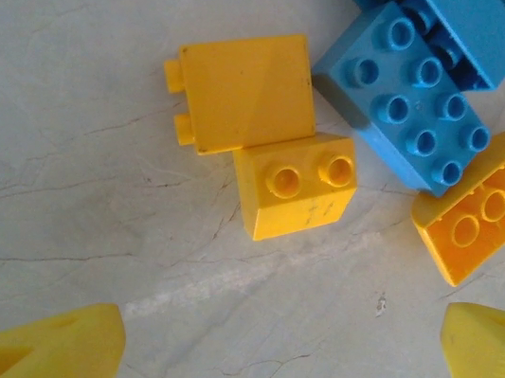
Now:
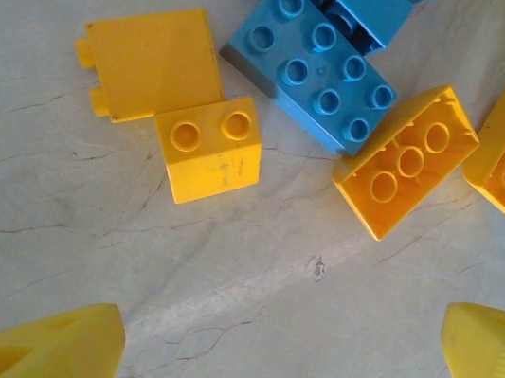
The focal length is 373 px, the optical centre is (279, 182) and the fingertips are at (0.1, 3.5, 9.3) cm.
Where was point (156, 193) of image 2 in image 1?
[228, 224]
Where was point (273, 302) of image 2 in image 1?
[332, 336]
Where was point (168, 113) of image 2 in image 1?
[257, 148]
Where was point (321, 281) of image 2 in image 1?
[381, 317]
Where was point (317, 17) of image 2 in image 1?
[423, 50]
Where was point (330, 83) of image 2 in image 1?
[425, 121]
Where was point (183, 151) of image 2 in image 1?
[281, 197]
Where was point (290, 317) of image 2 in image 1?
[347, 352]
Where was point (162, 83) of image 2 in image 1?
[254, 115]
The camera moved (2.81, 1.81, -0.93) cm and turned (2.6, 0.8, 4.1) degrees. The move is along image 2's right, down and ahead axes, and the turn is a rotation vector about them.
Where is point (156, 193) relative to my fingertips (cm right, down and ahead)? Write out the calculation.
In image 1: (228, 224)
Lens distortion: small
Corrected for the turn = (228, 224) rotated by (-2.6, -0.8, -4.1) degrees = (226, 245)
Parallax in x = 226 - 156 = 70 px
Pixels from centre = 226 - 279 = -53 px
Depth = (focal length * move right - pixels from centre * move ahead) / parallax = (373 * 2.81 - (-53) * (-0.93)) / 70 = (1048.13 - 49.29) / 70 = 998.84 / 70 = 14.3 cm
Right of the camera = (x - centre x) * depth / focal length = (156 - 279) * 14.3 / 373 = -4.7 cm
Down from the camera = (y - centre y) * depth / focal length = (193 - 182) * 14.3 / 373 = 0.4 cm
Offset = (right, down, depth) - fingertips = (-4.7, 0.4, 14.3) - (0.1, 3.5, 9.3) = (-4.8, -3.1, 5.0) cm
Is that point where the fingertips would close? no
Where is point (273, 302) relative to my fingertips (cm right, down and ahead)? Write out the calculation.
In image 1: (332, 336)
Lens distortion: small
Corrected for the turn = (332, 336) rotated by (-2.6, -0.8, -4.1) degrees = (339, 352)
Parallax in x = 339 - 273 = 66 px
Pixels from centre = 339 - 279 = 60 px
Depth = (focal length * move right - pixels from centre * move ahead) / parallax = (373 * 2.81 - 60 * (-0.93)) / 66 = (1048.13 - (-55.8)) / 66 = 1103.93 / 66 = 16.7 cm
Right of the camera = (x - centre x) * depth / focal length = (273 - 279) * 16.7 / 373 = -0.3 cm
Down from the camera = (y - centre y) * depth / focal length = (302 - 182) * 16.7 / 373 = 5.4 cm
Offset = (right, down, depth) - fingertips = (-0.3, 5.4, 16.7) - (0.1, 3.5, 9.3) = (-0.4, 1.9, 7.4) cm
Is that point where the fingertips would close? no
